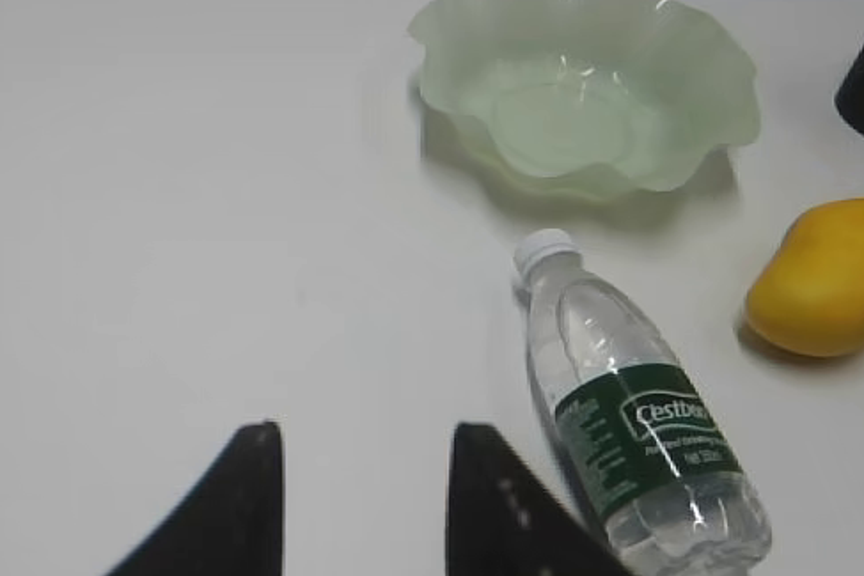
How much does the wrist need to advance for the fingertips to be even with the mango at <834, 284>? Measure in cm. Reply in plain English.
Along the tool axis, the mango at <834, 284> sits beyond the tool tip by 28.6 centimeters.
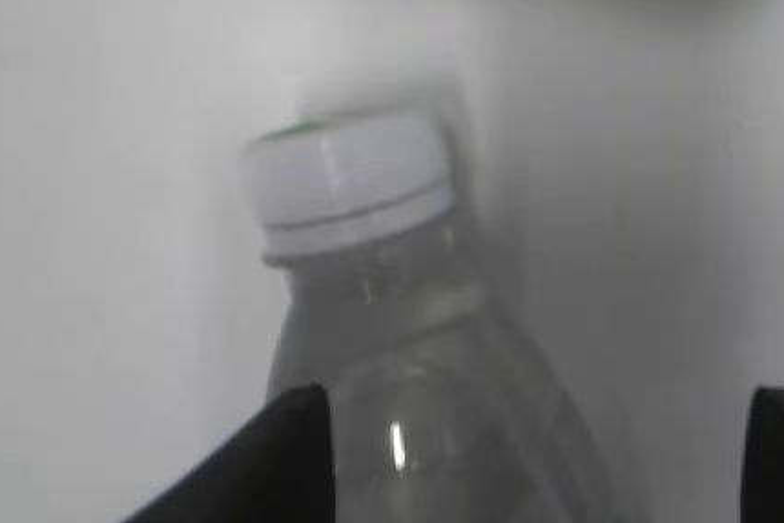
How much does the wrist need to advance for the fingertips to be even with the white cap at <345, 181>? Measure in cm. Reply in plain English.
Along the tool axis, the white cap at <345, 181> sits beyond the tool tip by 4.5 centimeters.
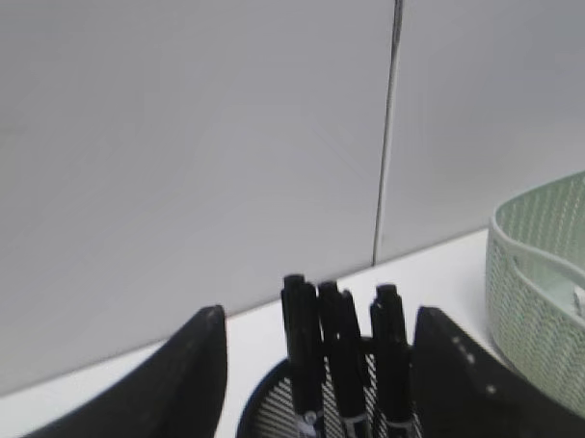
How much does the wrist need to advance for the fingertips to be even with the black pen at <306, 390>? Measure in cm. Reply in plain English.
Along the tool axis, the black pen at <306, 390> sits beyond the tool tip by 2.4 centimeters.
